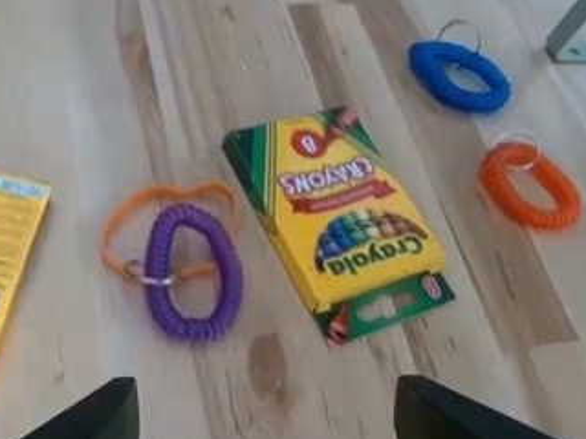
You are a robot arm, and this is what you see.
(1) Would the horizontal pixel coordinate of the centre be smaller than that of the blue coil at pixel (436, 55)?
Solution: Yes
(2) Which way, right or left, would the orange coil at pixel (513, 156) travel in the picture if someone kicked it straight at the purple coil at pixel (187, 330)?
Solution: Left
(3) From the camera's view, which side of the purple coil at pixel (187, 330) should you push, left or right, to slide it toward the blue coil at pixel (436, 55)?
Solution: Left
